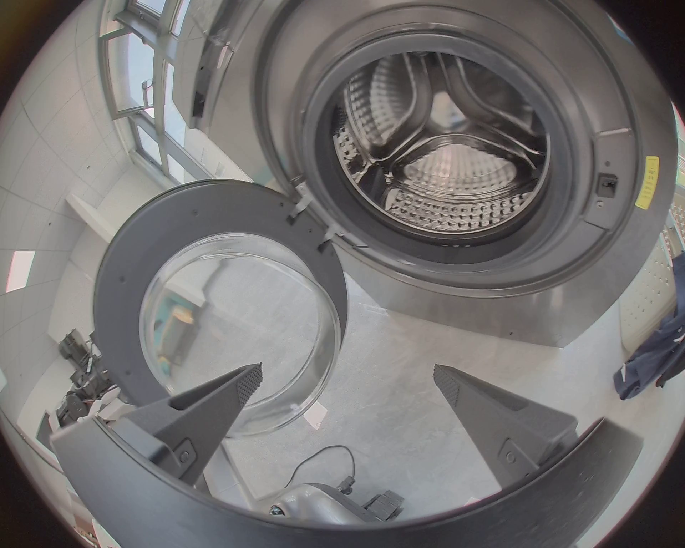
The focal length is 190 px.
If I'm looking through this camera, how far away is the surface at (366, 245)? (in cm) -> roughly 36.1cm
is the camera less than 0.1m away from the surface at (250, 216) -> no
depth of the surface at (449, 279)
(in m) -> roughly 0.307m
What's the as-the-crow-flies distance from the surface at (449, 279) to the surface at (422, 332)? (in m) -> roughly 0.307m
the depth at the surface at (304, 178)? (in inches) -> roughly 10.6in
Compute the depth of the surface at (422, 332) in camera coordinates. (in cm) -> roughly 55.0cm
